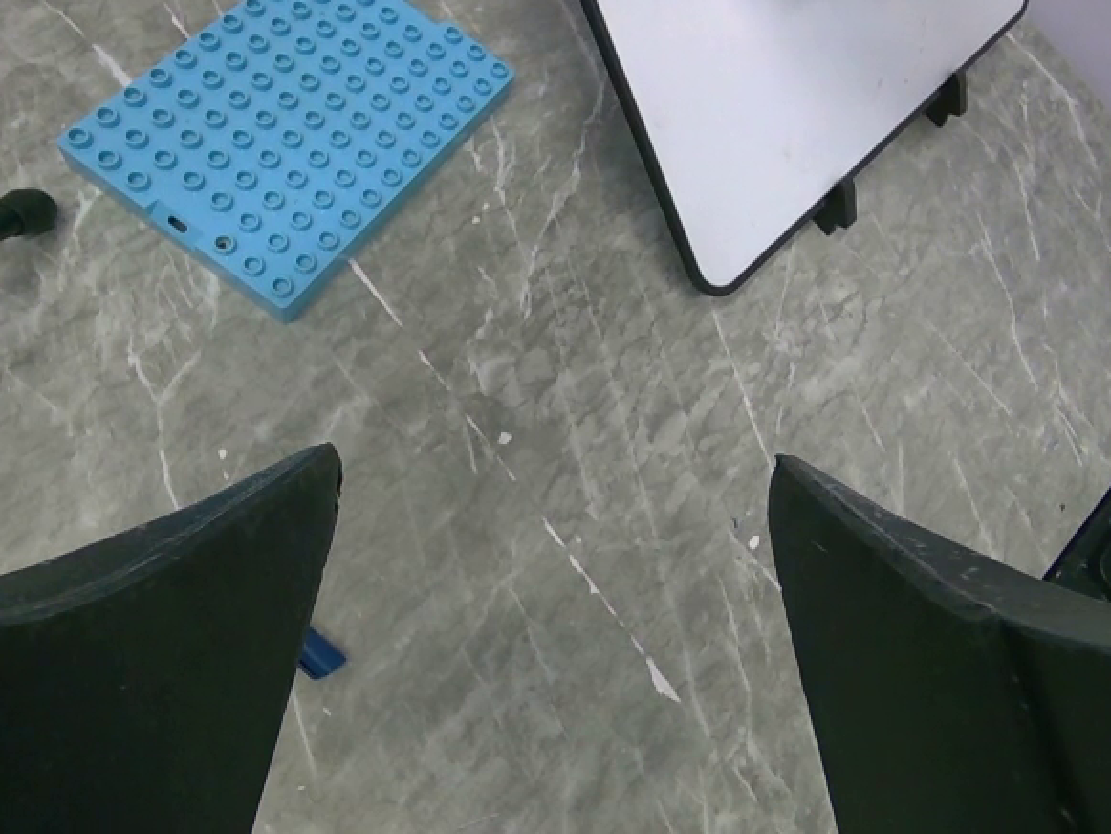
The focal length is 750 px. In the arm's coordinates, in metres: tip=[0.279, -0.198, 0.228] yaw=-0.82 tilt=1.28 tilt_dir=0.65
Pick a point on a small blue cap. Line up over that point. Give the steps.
Small blue cap: pixel (318, 657)
Where the gripper would land: (432, 585)
Gap right in the picture ≈ -0.046 m
Gap up in the picture ≈ -0.033 m
Picture right, in the arm's axes = (cos(yaw), sin(yaw)) = (cos(-0.82), sin(-0.82)) = (0.682, -0.731)
Picture up, in the arm's axes = (-sin(yaw), cos(yaw)) = (0.731, 0.682)
Move = gap right × picture right + gap up × picture up = -0.046 × (0.682, -0.731) + (-0.033) × (0.731, 0.682) = (-0.055, 0.011) m
Goal = tip + move = (0.279, -0.198) + (-0.055, 0.011) = (0.224, -0.187) m
Distance to move = √((-0.055)² + 0.011²) = 0.056 m
Lined up already (within 0.02 m)? 0.056 ≥ 0.02, so no
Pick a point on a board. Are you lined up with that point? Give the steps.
Board: pixel (289, 117)
Where the gripper would land: (432, 585)
Gap right in the picture ≈ -0.092 m
Gap up in the picture ≈ 0.218 m
Picture right, in the arm's axes = (cos(yaw), sin(yaw)) = (cos(-0.82), sin(-0.82)) = (0.682, -0.731)
Picture up, in the arm's axes = (-sin(yaw), cos(yaw)) = (0.731, 0.682)
Move = gap right × picture right + gap up × picture up = -0.092 × (0.682, -0.731) + 0.218 × (0.731, 0.682) = (0.097, 0.216) m
Goal = tip + move = (0.279, -0.198) + (0.097, 0.216) = (0.376, 0.018) m
Distance to move = √(0.097² + 0.216²) = 0.237 m
Lined up (within 0.02 m)? 0.237 ≥ 0.02, so no
